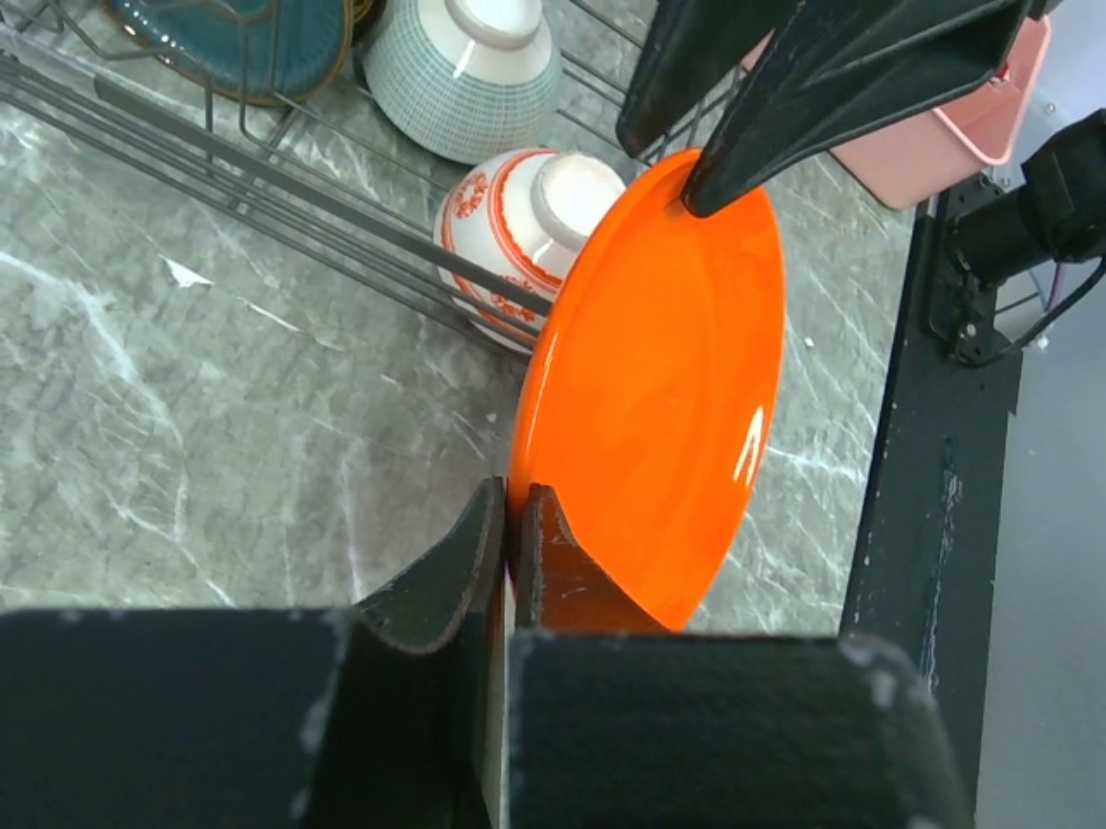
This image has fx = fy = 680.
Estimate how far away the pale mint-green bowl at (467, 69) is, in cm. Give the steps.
Actual span ≈ 10.2 cm
Opposite edges: (367, 82), (560, 82)
Apparent span = 560 - 367 = 193 px
Distance from the camera = focal length × actual span / apparent span = 680 × 10.2 / 193 = 35.9 cm
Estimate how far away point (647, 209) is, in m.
0.16
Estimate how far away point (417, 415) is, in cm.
34.3
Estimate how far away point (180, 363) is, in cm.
30.4
